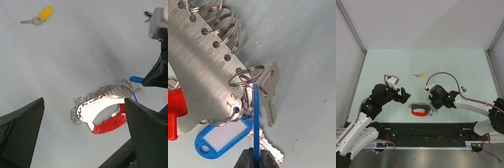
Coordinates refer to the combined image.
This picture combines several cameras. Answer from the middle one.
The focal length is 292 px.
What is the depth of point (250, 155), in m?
0.13
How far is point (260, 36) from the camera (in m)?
0.18
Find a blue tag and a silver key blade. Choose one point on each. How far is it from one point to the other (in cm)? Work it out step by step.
Blue tag: pixel (223, 140), depth ≈ 20.5 cm
Silver key blade: pixel (269, 95), depth ≈ 18.6 cm
Gap in the image plane ≈ 4.3 cm
Depth gap = 20.5 − 18.6 = 1.9 cm
Straight-line distance = √(gap in the image plane² + depth gap²) = √(4.3² + 1.9²) = 4.7 cm
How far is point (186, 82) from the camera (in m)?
0.19
